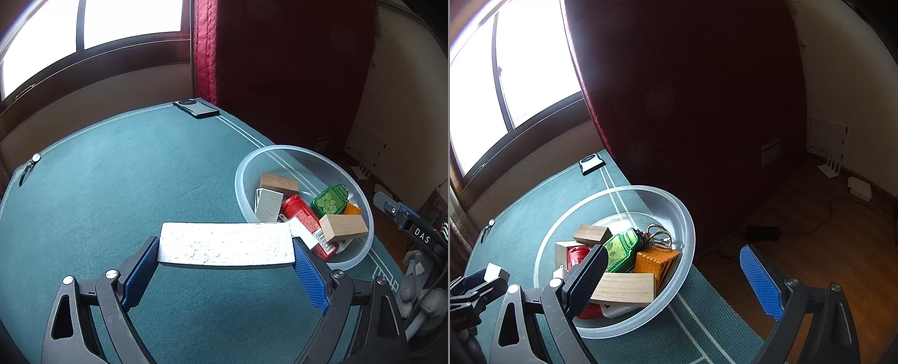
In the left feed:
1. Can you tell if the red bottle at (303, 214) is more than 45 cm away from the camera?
No.
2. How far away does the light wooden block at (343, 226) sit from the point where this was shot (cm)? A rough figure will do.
17 cm.
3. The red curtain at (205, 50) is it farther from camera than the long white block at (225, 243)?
Yes.
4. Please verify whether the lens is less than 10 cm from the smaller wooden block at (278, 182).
No.
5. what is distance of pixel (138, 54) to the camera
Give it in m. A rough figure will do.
0.44 m.
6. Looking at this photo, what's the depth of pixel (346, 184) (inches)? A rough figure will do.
10 in.
